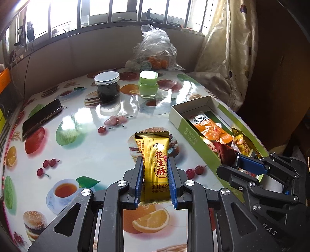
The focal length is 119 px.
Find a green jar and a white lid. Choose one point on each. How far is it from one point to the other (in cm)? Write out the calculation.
Green jar: at (148, 83), depth ~ 28.7 cm
White lid: at (107, 77), depth ~ 27.3 cm
Difference in the image plane ~ 10.9 cm
Depth difference = 28.7 - 27.3 = 1.4 cm
Straight-line distance = sqrt(difference in the image plane**2 + depth difference**2) = sqrt(10.9**2 + 1.4**2) = 11.0 cm
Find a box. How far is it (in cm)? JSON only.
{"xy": [186, 134], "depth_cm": 23.1}
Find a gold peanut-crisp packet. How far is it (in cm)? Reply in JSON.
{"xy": [155, 155], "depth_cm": 11.5}
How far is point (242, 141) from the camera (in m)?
0.211
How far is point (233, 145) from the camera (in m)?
0.198
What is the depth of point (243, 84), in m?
0.520
